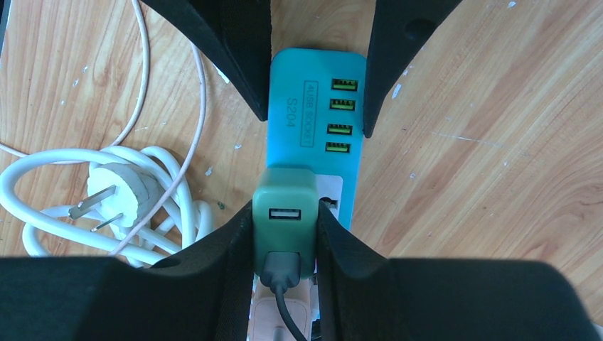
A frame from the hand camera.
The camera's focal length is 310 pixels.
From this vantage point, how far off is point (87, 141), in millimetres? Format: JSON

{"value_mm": 195}

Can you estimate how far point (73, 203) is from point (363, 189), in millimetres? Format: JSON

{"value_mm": 200}

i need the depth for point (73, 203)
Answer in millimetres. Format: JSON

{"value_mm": 212}

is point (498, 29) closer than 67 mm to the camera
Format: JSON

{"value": false}

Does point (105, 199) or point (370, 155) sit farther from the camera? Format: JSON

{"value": "point (370, 155)"}

